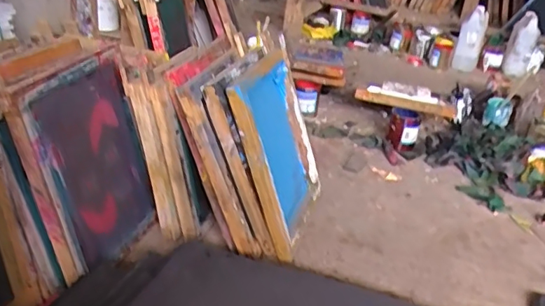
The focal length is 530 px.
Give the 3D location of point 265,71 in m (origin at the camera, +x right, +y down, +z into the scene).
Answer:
(-0.016, -0.199, 1.303)

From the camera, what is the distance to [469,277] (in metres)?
1.279

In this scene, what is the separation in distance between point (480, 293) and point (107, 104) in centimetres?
94.6

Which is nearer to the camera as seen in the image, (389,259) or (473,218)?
(389,259)

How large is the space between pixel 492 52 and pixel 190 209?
1979mm

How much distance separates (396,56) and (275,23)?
2.132 feet

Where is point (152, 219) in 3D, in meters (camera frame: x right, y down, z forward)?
(-0.297, 0.165, 1.316)

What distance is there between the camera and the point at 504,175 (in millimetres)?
1618

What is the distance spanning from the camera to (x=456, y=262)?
1.324m

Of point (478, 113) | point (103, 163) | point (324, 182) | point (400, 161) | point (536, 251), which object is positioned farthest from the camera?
point (478, 113)

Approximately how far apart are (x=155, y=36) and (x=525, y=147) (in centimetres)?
125.1

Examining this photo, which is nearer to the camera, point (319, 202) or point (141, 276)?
point (141, 276)

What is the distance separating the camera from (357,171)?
167.7 centimetres

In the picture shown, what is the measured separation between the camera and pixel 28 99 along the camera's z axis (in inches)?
36.01

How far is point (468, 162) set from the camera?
1.728 meters

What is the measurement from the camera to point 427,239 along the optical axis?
1.399 meters

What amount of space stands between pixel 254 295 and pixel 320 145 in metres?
0.939

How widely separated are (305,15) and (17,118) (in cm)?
204.3

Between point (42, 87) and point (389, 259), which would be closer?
point (42, 87)

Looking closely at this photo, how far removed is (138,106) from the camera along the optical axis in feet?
3.815

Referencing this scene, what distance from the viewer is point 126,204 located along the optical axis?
1221 mm

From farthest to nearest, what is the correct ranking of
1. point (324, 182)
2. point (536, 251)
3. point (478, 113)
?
1. point (478, 113)
2. point (324, 182)
3. point (536, 251)

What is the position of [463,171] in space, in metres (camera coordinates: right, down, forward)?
(0.615, 0.059, 1.708)
